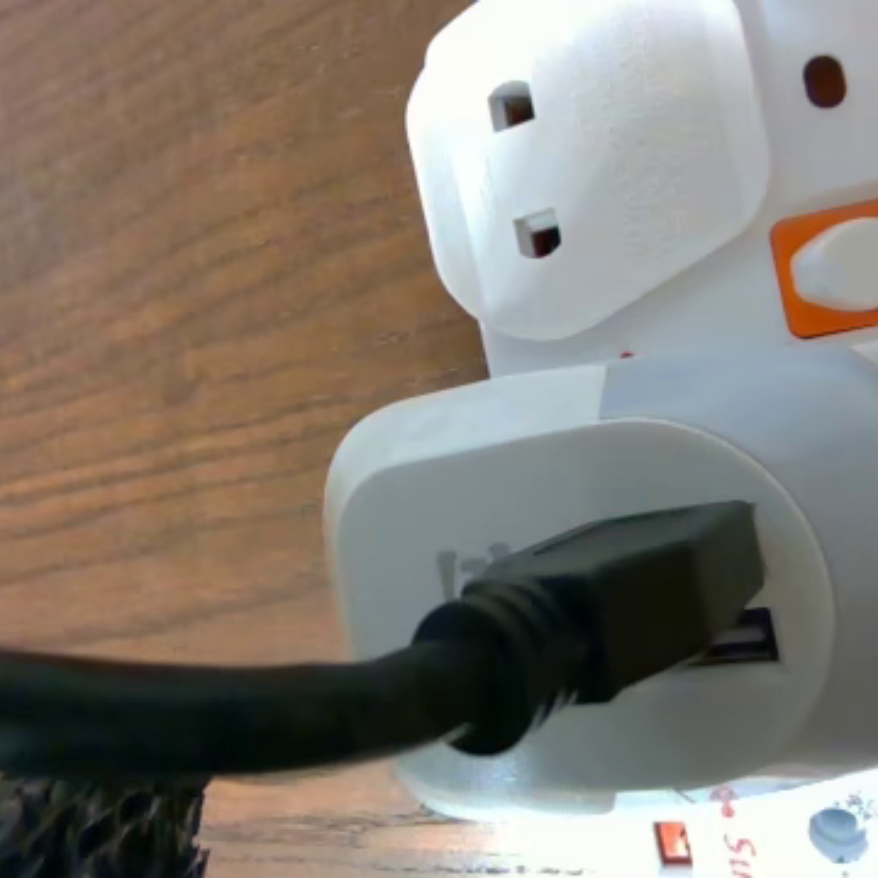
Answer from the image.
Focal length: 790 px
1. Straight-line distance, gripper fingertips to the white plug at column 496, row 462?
~35 millimetres
